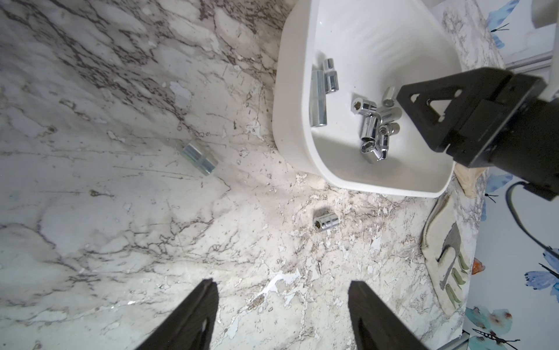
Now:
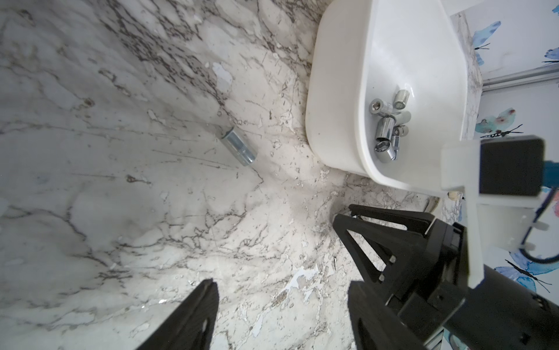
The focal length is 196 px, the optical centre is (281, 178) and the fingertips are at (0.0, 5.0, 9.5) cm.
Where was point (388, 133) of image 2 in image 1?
[373, 132]
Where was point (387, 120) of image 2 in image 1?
[372, 119]
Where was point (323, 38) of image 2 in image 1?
[283, 45]
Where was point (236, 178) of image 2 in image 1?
[201, 188]
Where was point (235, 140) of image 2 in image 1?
[192, 152]
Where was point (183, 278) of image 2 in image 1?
[151, 282]
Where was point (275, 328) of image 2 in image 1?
[253, 331]
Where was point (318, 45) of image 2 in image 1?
[280, 52]
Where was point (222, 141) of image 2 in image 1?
[181, 154]
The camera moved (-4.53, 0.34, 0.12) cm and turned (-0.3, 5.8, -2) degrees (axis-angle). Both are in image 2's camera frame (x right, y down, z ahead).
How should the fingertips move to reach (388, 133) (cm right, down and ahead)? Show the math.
In image 1: (373, 132)
Lens distortion: small
Without the rotation = (373, 132) rotated by (0.3, -5.8, 2) degrees = (351, 136)
Parallax in x = 351 - 388 = -37 px
Pixels from centre = 351 - 281 = 70 px
Depth = (focal length · move right - pixels from centre · move ahead) / parallax = (196 · (-4.53) - 70 · 0.12) / (-37) = (-887.88 - 8.4) / (-37) = -896.28 / (-37) = 24.2 cm
Right of the camera ≈ 13.1 cm
Down from the camera ≈ -5.2 cm
From the fingertips = (right, down, depth) - fingertips = (13.1, -5.2, 24.2) - (0.0, 5.0, 9.5) = (13.1, -10.2, 14.7) cm
Would closing now pinch that exact spot? no
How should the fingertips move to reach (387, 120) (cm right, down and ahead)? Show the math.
In image 1: (372, 119)
Lens distortion: small
Without the rotation = (372, 119) rotated by (0.3, -5.8, 2) degrees = (351, 123)
Parallax in x = 351 - 387 = -36 px
Pixels from centre = 351 - 281 = 70 px
Depth = (focal length · move right - pixels from centre · move ahead) / parallax = (196 · (-4.53) - 70 · 0.12) / (-36) = (-887.88 - 8.4) / (-36) = -896.28 / (-36) = 24.9 cm
Right of the camera ≈ 13.4 cm
Down from the camera ≈ -6.9 cm
From the fingertips = (right, down, depth) - fingertips = (13.4, -6.9, 24.9) - (0.0, 5.0, 9.5) = (13.4, -11.9, 15.4) cm
Would closing now pinch that exact spot? no
